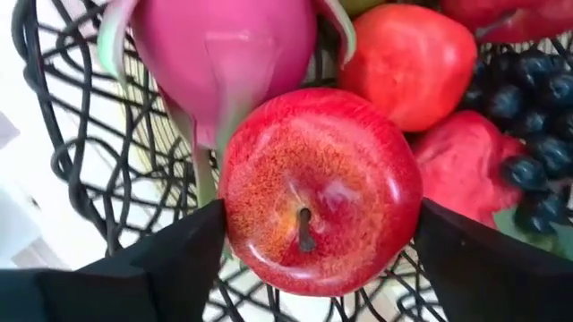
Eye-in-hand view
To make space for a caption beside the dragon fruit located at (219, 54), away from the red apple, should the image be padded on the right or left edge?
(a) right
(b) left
(b)
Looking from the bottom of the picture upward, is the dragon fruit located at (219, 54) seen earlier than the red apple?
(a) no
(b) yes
(a)
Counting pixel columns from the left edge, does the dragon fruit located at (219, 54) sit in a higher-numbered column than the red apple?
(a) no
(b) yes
(a)
